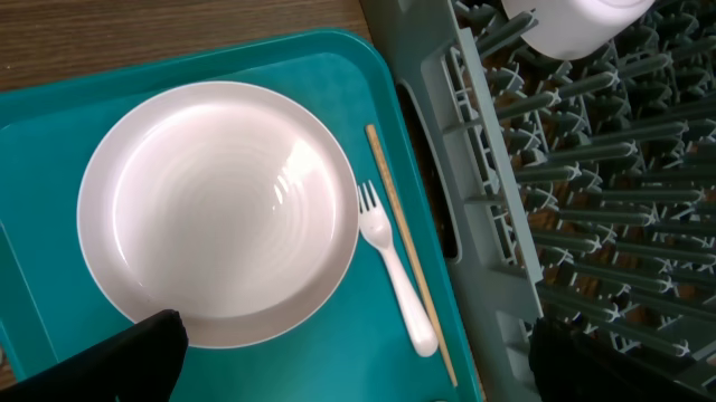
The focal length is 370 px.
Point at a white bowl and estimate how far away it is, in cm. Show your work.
Position in the image: (217, 204)
Edges: (77, 214), (357, 214)
Size in the image = 357 − 77 = 280 px
Physical size ≈ 18.4 cm
Distance from the camera = focal length × physical size / size in the image = 370 × 18.4 / 280 = 24.3 cm
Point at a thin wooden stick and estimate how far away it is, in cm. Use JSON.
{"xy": [374, 140], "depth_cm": 29.2}
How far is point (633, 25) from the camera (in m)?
0.339
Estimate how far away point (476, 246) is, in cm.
26.4
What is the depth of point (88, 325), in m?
0.250
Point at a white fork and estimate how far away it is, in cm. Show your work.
Position in the image: (374, 222)
Edges: (358, 186), (428, 356)
Size in the image = √((428 − 358)² + (356 − 186)²) = 184 px
Physical size ≈ 15.5 cm
Distance from the camera = focal length × physical size / size in the image = 370 × 15.5 / 184 = 31.2 cm
